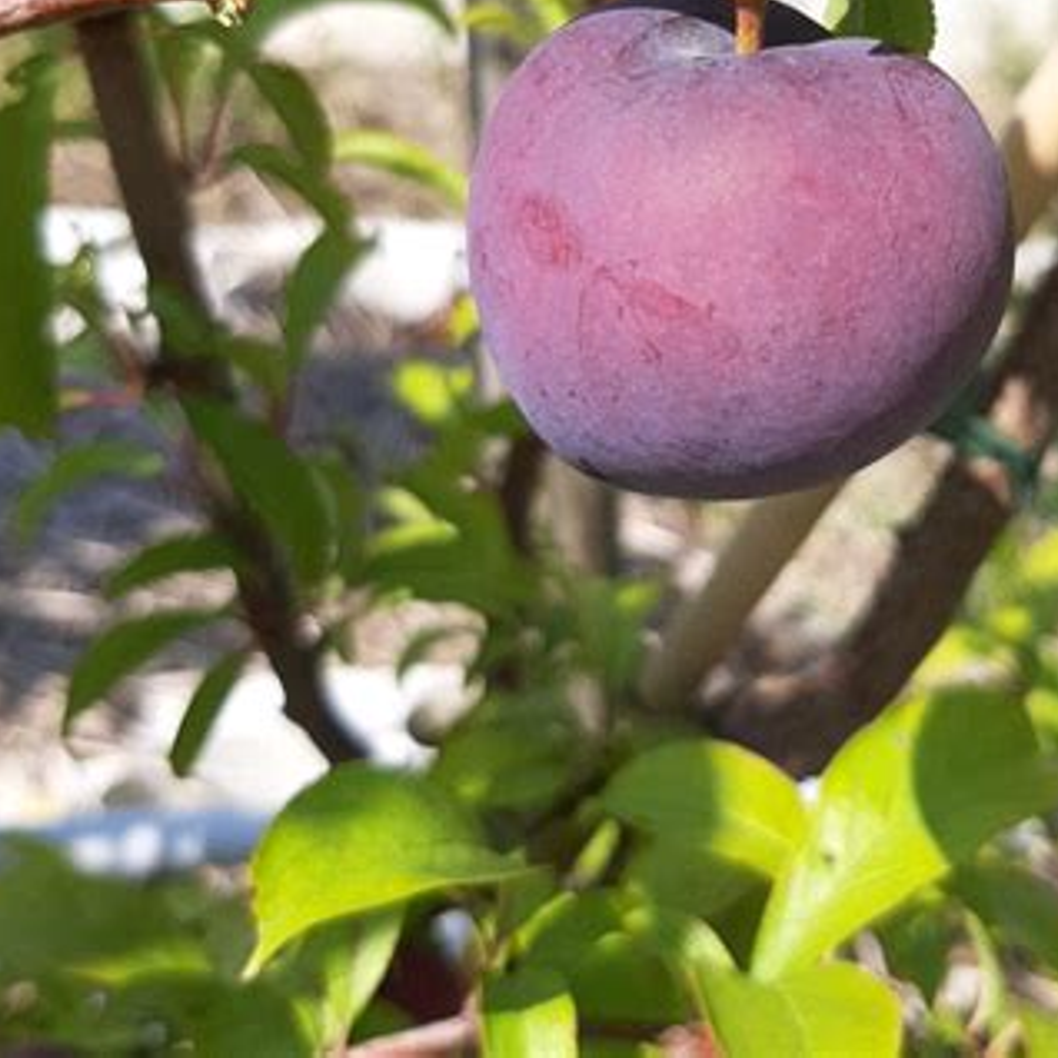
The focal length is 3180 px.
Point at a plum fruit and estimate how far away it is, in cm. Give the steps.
Position in the image: (730, 247)
Edges: (470, 214), (1009, 281)
Apparent span = √((1009 - 470)² + (281 - 214)²) = 543 px
Physical span ≈ 5.3 cm
Depth = focal length · physical span / apparent span = 3180 · 5.3 / 543 = 31.0 cm
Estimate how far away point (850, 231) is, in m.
0.304
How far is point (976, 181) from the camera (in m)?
0.314
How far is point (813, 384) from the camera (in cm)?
30.7
